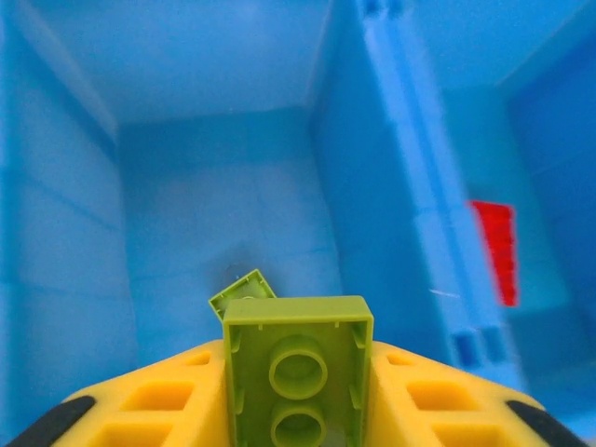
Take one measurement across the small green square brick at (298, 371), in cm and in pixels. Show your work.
Actual span ≈ 3.0 cm
Edges: (227, 371), (368, 371)
Span in the image = 368 - 227 = 141 px
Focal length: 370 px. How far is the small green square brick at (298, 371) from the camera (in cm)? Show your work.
Depth = focal length * actual span / span in the image = 370 * 3.0 / 141 = 7.9 cm
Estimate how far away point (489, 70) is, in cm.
25.1
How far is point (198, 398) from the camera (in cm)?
6.4
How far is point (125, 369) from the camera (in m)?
0.188
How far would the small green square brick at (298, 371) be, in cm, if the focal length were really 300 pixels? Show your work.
Depth = focal length * actual span / span in the image = 300 * 3.0 / 141 = 6.4 cm
